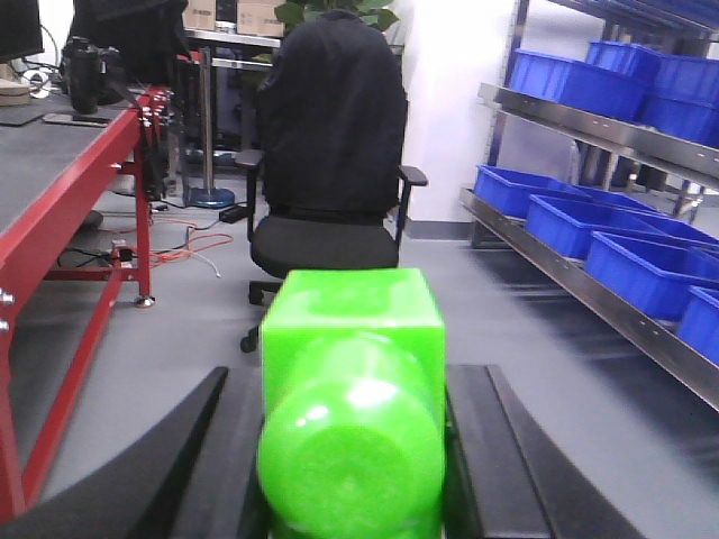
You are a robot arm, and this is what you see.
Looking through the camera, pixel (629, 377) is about 2.0m away.
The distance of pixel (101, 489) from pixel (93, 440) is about 1.6m.
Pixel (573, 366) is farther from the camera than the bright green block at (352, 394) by 2.0m.
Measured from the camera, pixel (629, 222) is 2.3m away.
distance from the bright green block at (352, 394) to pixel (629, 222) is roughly 2.6m
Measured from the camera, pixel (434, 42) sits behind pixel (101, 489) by 2.6m.
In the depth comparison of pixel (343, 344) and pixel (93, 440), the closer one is pixel (343, 344).
